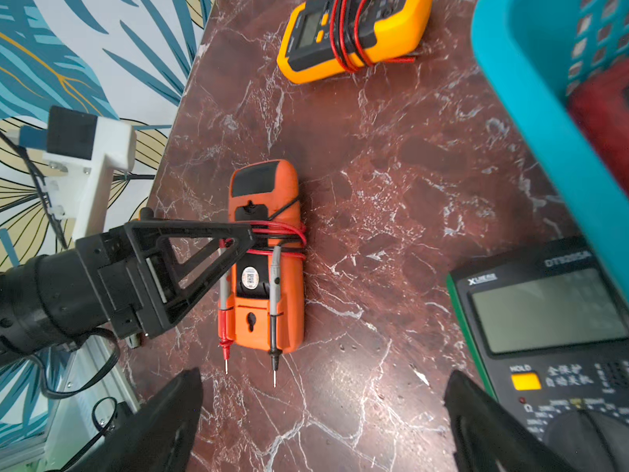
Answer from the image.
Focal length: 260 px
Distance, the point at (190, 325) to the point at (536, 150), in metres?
About 0.388 m
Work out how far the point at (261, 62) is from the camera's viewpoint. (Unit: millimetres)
About 337 mm
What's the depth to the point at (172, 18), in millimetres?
About 448 mm
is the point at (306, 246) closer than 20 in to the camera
Yep
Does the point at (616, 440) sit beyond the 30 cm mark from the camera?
Nope
